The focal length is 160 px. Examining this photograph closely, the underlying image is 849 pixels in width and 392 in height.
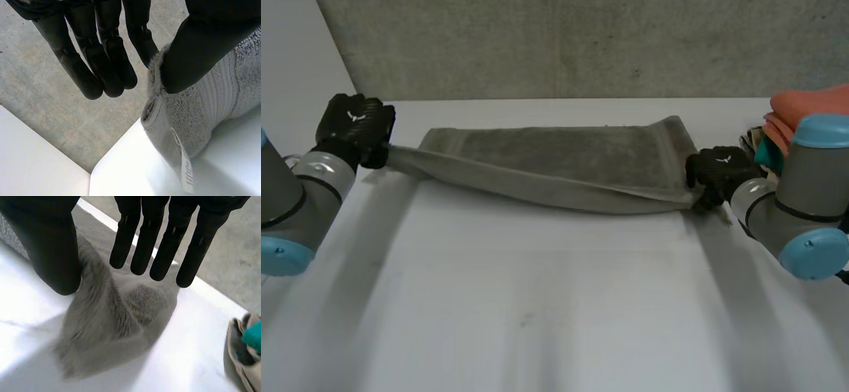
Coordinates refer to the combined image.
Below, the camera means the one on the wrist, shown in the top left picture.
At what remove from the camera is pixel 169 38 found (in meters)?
0.588

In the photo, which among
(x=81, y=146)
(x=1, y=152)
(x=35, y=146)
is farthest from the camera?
(x=81, y=146)

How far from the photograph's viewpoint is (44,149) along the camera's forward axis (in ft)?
1.611

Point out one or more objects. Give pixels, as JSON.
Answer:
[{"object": "towel", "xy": [195, 118]}, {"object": "white label", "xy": [185, 167]}]

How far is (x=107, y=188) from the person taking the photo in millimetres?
396

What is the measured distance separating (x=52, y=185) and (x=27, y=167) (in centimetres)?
7.6

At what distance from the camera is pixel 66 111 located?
544 mm

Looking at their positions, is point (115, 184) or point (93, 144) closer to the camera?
point (115, 184)

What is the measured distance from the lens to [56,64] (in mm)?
522

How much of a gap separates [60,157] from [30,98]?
0.219m

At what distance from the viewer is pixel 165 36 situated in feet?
1.918

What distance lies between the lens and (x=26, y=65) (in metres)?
0.505

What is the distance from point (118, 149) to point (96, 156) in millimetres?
112

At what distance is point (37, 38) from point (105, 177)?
1.554 feet

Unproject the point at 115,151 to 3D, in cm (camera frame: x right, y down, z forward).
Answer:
(-5.1, 17.4, 53.1)

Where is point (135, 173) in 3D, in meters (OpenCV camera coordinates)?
(0.011, 0.164, 0.352)

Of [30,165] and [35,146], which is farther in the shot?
[35,146]

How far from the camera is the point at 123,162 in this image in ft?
1.435
